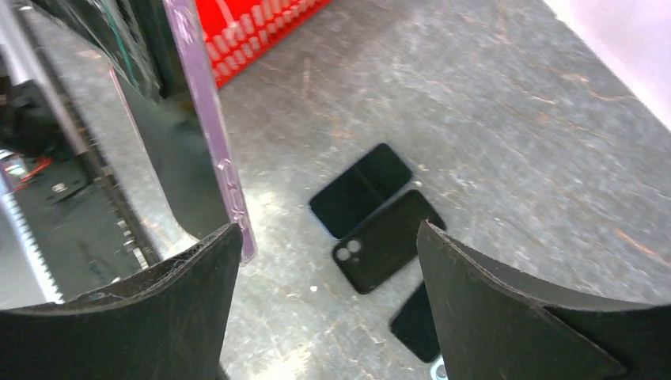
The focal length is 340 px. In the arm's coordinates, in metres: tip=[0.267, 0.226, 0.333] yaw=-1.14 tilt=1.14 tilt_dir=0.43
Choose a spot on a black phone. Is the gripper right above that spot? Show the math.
Black phone: at (376, 177)
Where the gripper would land: (335, 263)
Offset right in the picture ≈ 0.059 m
Offset up in the picture ≈ 0.117 m
Picture right, in the arm's axes = (cos(yaw), sin(yaw)) = (cos(-1.14), sin(-1.14)) = (0.418, -0.909)
Picture up, in the arm's axes = (-sin(yaw), cos(yaw)) = (0.909, 0.418)
Move = offset right * picture right + offset up * picture up = 0.059 * (0.418, -0.909) + 0.117 * (0.909, 0.418) = (0.131, -0.005) m
Target = tip + move = (0.267, 0.226) + (0.131, -0.005) = (0.398, 0.221) m
Distance to move = sqrt(0.131^2 + (-0.005)^2) = 0.131 m
Lined up (within 0.02 m)? 0.131 >= 0.02, so no
